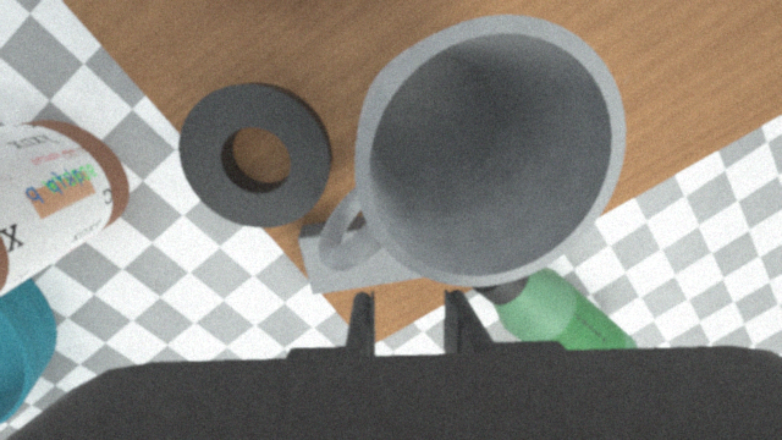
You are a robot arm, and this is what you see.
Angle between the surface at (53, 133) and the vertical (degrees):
0
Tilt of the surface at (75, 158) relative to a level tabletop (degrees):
90
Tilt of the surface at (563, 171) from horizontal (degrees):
89
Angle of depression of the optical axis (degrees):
67
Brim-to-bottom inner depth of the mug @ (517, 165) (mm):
85
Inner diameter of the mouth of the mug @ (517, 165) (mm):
71
